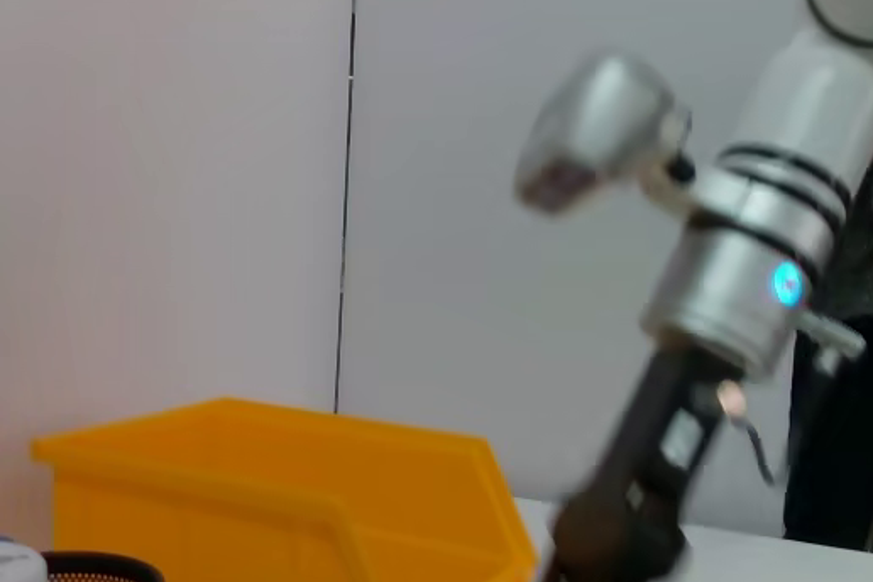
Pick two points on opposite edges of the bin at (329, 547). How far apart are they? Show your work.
Physical span ≈ 23.5 cm
Edge pixels: (54, 540), (528, 540)
Apparent span = 528 - 54 = 474 px
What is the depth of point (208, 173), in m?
0.74
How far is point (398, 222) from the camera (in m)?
0.93
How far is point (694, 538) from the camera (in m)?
0.79
